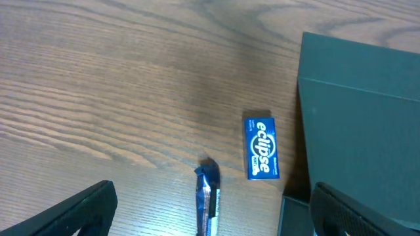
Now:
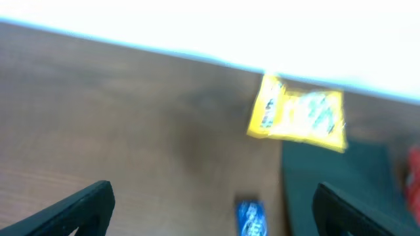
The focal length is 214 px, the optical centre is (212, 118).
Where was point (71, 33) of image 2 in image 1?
out of view
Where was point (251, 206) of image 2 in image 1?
[260, 122]
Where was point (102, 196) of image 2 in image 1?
on the gripper
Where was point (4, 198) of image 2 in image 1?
[10, 106]
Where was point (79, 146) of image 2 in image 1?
[75, 57]
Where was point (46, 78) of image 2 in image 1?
out of view
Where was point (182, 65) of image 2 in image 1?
out of view
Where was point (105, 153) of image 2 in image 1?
[104, 64]
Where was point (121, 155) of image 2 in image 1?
[120, 67]
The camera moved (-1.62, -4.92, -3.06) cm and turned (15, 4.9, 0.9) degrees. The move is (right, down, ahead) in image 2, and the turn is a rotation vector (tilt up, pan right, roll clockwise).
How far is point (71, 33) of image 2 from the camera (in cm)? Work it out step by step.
Same point in image 1: out of view, so can't triangulate
Depth ≈ 43.2 cm
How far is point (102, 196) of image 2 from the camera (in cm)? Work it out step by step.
Same point in image 1: it moves with the camera, so can't triangulate
Depth ≈ 8.7 cm
